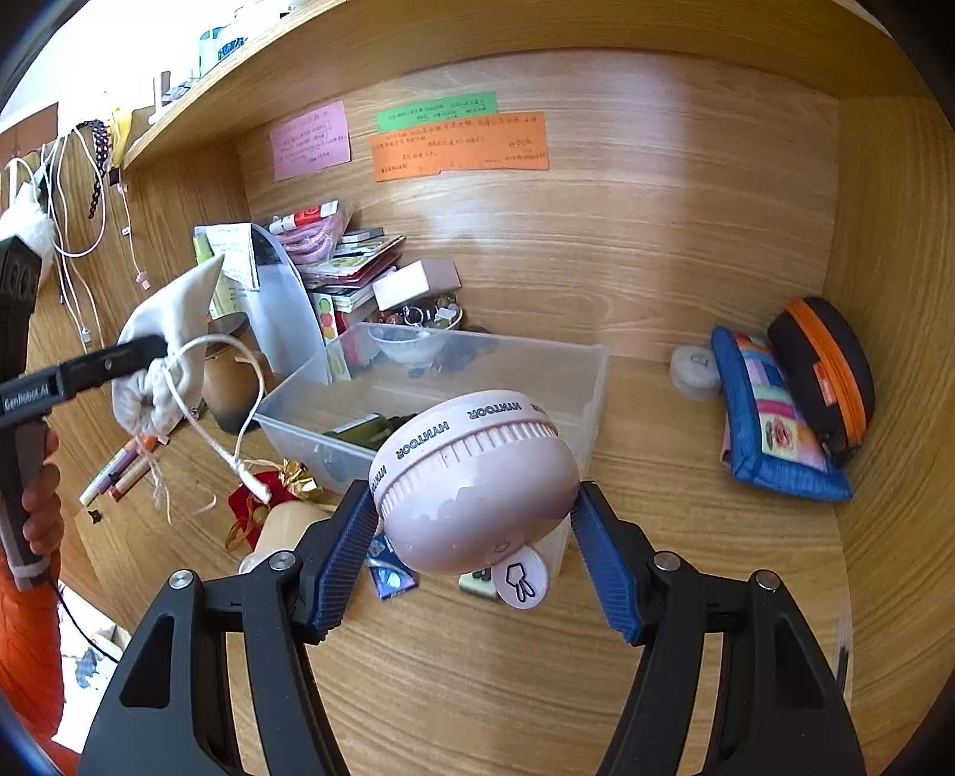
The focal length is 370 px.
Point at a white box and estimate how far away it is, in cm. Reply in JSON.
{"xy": [429, 276], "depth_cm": 36.8}
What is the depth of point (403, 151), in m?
0.350
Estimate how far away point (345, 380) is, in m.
0.368
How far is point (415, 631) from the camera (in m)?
0.192
